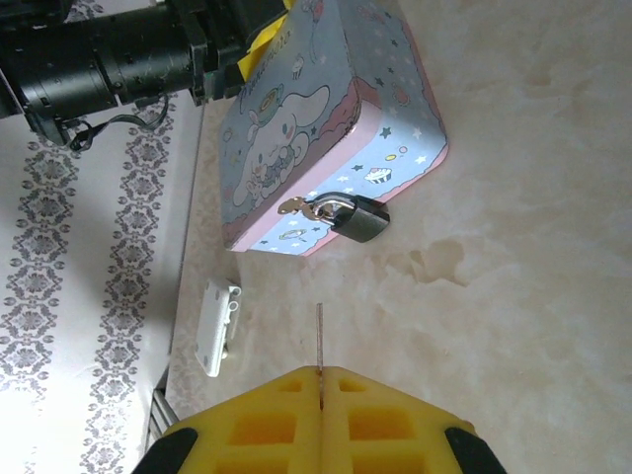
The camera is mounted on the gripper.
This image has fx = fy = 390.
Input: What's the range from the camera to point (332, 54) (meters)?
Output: 0.215 m
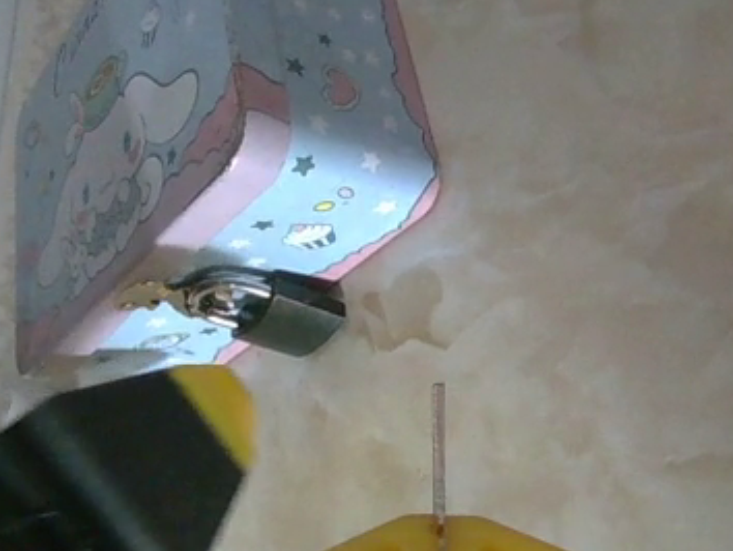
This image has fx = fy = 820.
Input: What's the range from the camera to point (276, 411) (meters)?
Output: 0.319 m
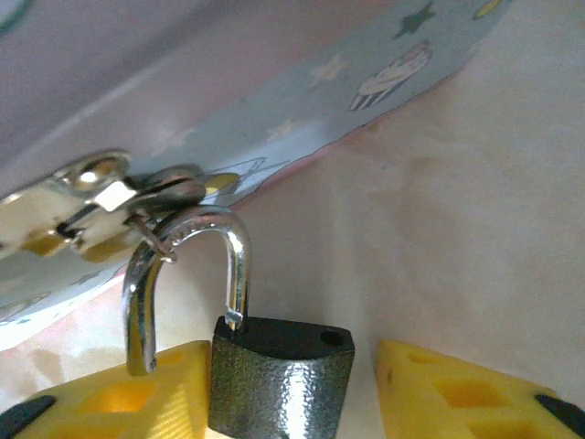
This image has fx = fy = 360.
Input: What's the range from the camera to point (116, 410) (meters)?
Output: 0.072 m
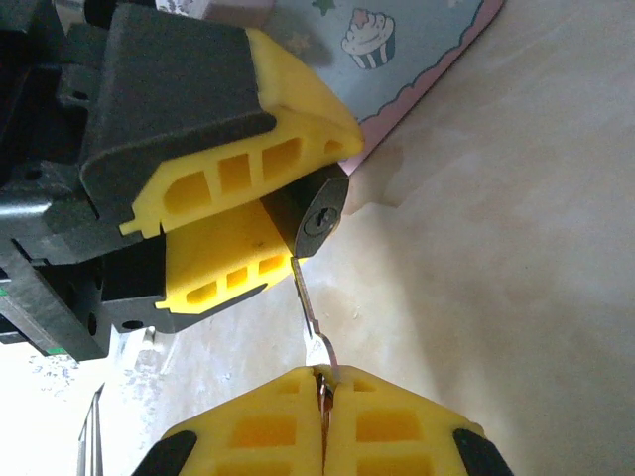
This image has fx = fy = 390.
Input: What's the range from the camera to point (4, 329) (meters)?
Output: 0.100 m
